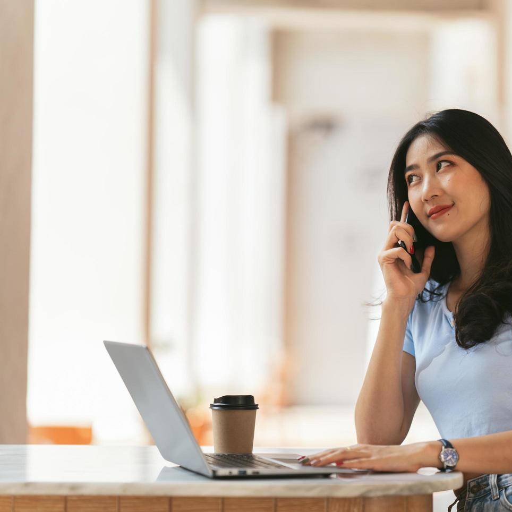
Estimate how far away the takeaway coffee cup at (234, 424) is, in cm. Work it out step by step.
Opposite edges: (235, 395), (235, 453)
True size ≈ 10.6 cm
Size in the image = 453 - 395 = 58 px
Focal length ≈ 2580 px
Distance from the camera = focal length * true size / size in the image = 2580 * 10.6 / 58 = 471.5 cm
